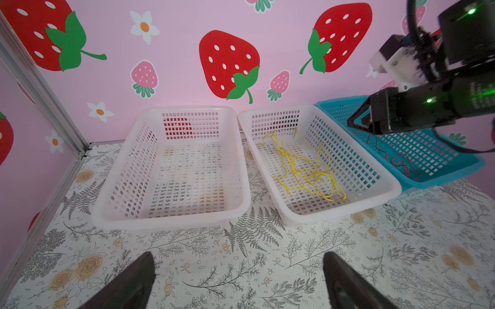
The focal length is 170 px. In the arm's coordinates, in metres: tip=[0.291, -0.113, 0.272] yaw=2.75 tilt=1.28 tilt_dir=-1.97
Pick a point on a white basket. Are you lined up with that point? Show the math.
White basket: pixel (178, 182)
Spot straight below the gripper: below the picture
Offset right in the picture: about -0.148 m
Offset up in the picture: about 0.262 m
Picture right, in the arm's axes = (cos(yaw), sin(yaw)) = (cos(2.75), sin(2.75)) = (-0.924, 0.382)
Picture up, in the arm's axes = (-sin(yaw), cos(yaw)) = (-0.382, -0.924)
Move = offset right * picture right + offset up * picture up = -0.148 * (-0.924, 0.382) + 0.262 * (-0.382, -0.924) = (0.037, -0.299) m
Goal = tip + move = (0.291, -0.113) + (0.037, -0.299) = (0.328, -0.412) m
Distance to move = sqrt(0.037^2 + (-0.299)^2) = 0.301 m
Lined up (within 0.02 m)? 0.301 >= 0.02, so no
